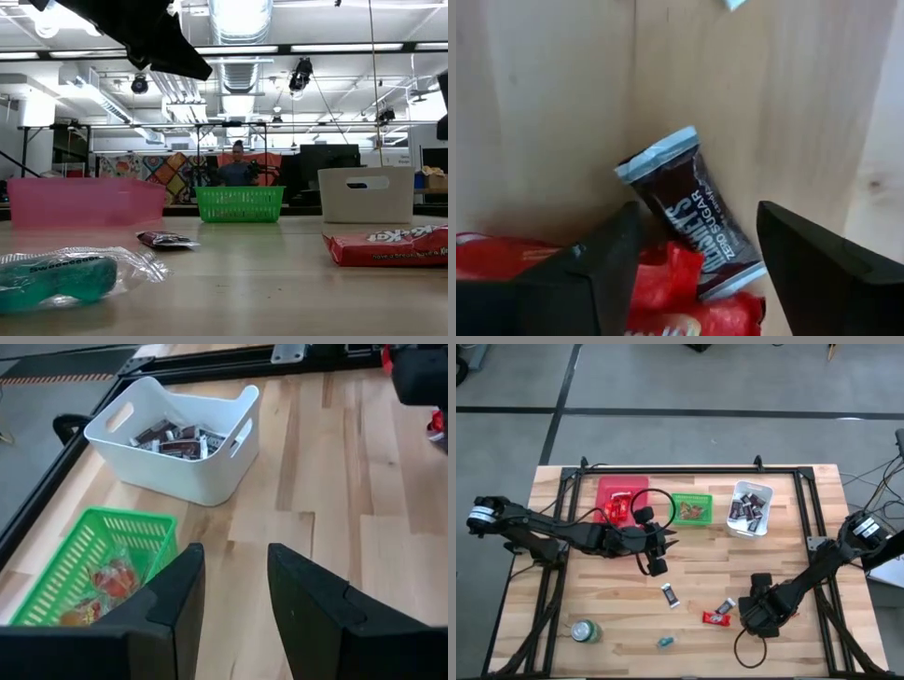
### I need to know whether the green basket located at x=98, y=579 is less than 5 inches from the hand's fingertips. Reply YES or NO.
NO

